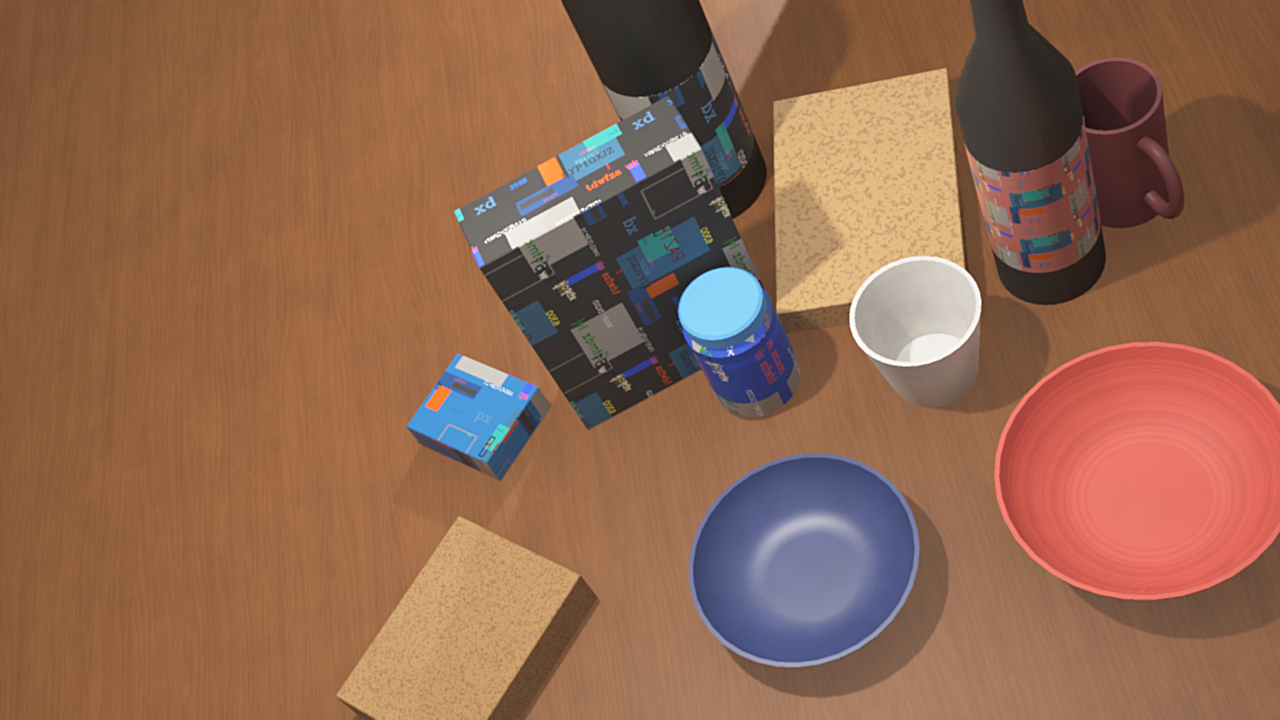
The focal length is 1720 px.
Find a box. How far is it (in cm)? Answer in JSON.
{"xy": [608, 257], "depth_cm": 114.5}
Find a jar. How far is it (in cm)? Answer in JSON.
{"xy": [739, 342], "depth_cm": 115.5}
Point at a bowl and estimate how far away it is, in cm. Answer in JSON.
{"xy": [804, 560], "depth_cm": 115.3}
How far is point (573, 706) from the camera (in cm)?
115.3
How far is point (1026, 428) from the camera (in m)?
1.12
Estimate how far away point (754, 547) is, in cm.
116.8
